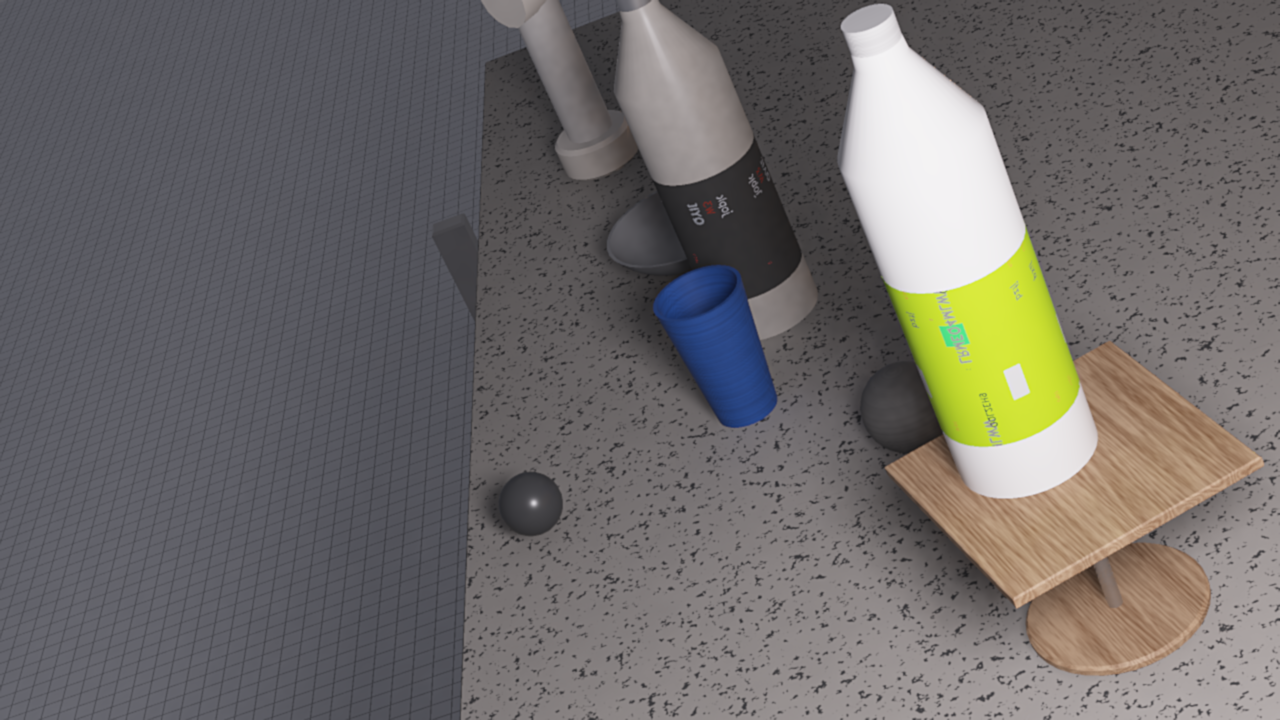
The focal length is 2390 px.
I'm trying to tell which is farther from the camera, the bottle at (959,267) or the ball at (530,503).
ball
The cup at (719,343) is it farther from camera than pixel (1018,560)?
Yes
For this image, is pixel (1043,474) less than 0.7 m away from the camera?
No
